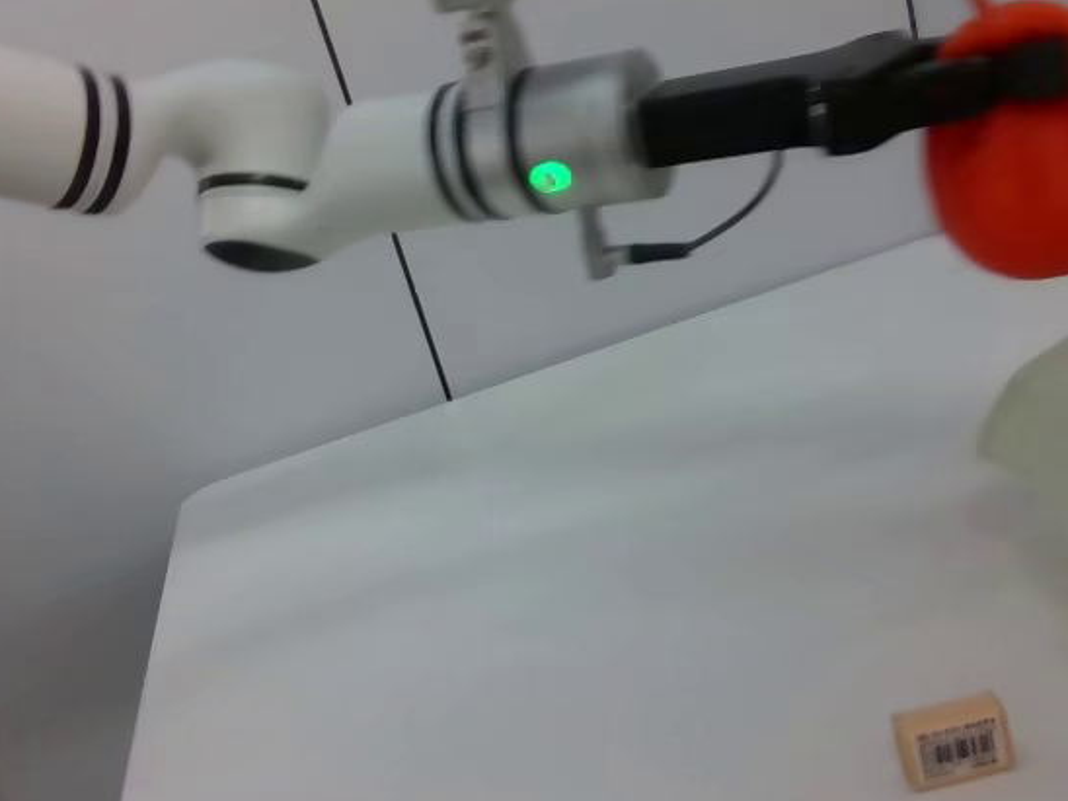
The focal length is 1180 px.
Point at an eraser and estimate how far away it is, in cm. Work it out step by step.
Position in the image: (957, 741)
Endpoints: (899, 755), (1009, 729)
Apparent size = sqrt((1009 - 899)**2 + (755 - 729)**2) = 113 px
Actual size ~ 3.3 cm
Distance = focal length * actual size / apparent size = 1180 * 3.3 / 113 = 34.5 cm
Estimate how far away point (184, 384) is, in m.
0.81
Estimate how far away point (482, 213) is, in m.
0.49
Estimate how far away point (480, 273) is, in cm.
83.7
